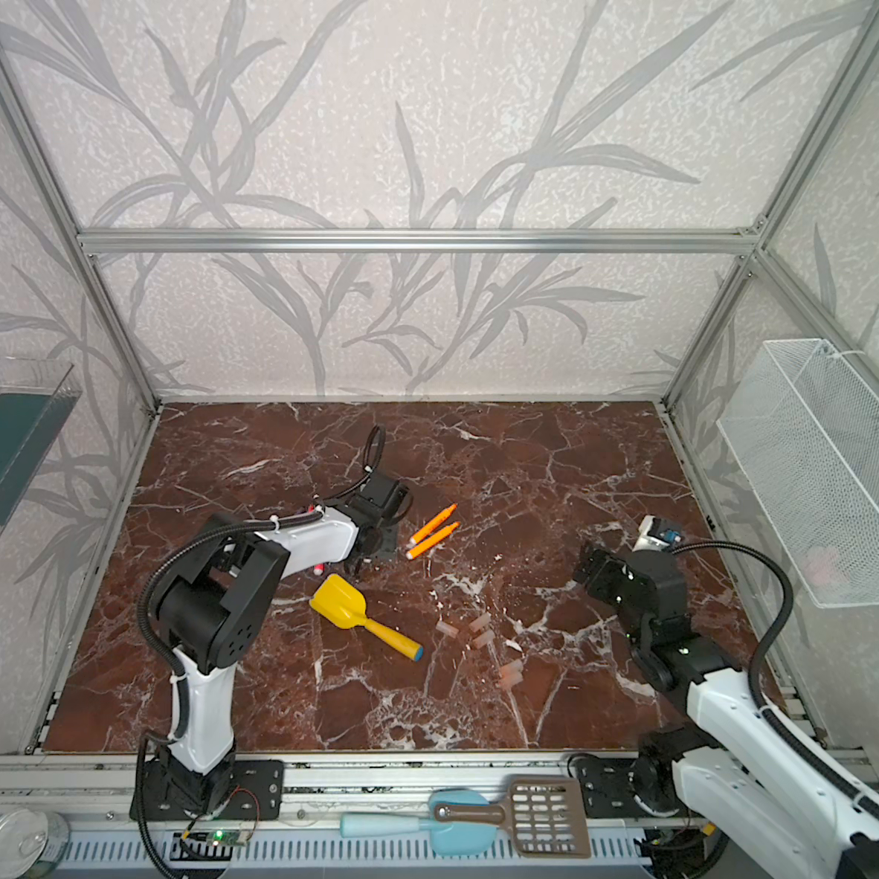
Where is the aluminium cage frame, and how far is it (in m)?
(148, 393), 1.235 m
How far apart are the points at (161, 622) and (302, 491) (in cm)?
55.9
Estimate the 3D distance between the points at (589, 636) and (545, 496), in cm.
28.0
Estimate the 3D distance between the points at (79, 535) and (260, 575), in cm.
66.6
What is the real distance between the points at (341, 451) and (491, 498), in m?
0.32
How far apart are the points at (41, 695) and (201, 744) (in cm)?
45.1
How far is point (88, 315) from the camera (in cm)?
104.1
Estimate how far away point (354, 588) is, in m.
0.93
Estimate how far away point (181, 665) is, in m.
0.55
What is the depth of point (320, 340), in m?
1.16
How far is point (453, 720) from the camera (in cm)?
81.4
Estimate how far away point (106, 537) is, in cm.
107.0
